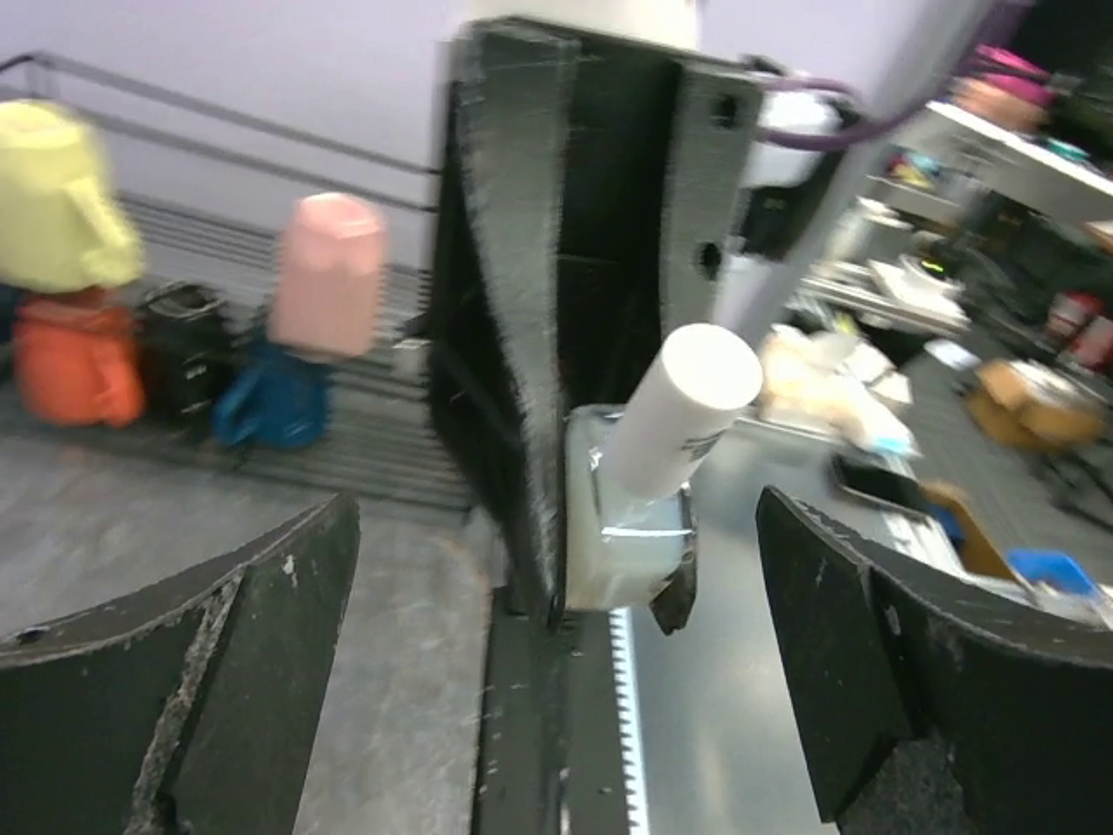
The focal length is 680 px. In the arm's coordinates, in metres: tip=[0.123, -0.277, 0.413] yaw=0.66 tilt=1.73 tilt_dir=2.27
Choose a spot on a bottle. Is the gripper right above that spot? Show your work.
Bottle: pixel (632, 460)
Going straight down, the gripper lands at: (558, 505)
Offset right in the image: about 0.005 m
Offset up in the image: about -0.015 m (measured in the arm's xy plane; from this camera angle, the point appears above the landing spot)
Image right, in the arm's axes = (cos(yaw), sin(yaw)) = (cos(0.66), sin(0.66)) = (0.790, 0.613)
Image up, in the arm's axes = (-sin(yaw), cos(yaw)) = (-0.613, 0.790)
Move = offset right * image right + offset up * image up = 0.005 * (0.790, 0.613) + (-0.015) * (-0.613, 0.790) = (0.013, -0.009) m
Goal = tip + move = (0.123, -0.277) + (0.013, -0.009) = (0.136, -0.286) m
Distance to move = sqrt(0.013^2 + (-0.009)^2) = 0.016 m
Lined up (within 0.02 m)? 0.016 < 0.02, so yes
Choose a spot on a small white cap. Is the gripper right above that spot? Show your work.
Small white cap: pixel (701, 381)
Going straight down, the gripper lands at: (558, 505)
Offset right in the image: about 0.007 m
Offset up in the image: about -0.021 m (measured in the arm's xy plane; from this camera angle, the point appears above the landing spot)
Image right, in the arm's axes = (cos(yaw), sin(yaw)) = (cos(0.66), sin(0.66)) = (0.790, 0.613)
Image up, in the arm's axes = (-sin(yaw), cos(yaw)) = (-0.613, 0.790)
Move = offset right * image right + offset up * image up = 0.007 * (0.790, 0.613) + (-0.021) * (-0.613, 0.790) = (0.018, -0.012) m
Goal = tip + move = (0.123, -0.277) + (0.018, -0.012) = (0.141, -0.289) m
Distance to move = sqrt(0.018^2 + (-0.012)^2) = 0.022 m
Lined up (within 0.02 m)? 0.022 >= 0.02, so no
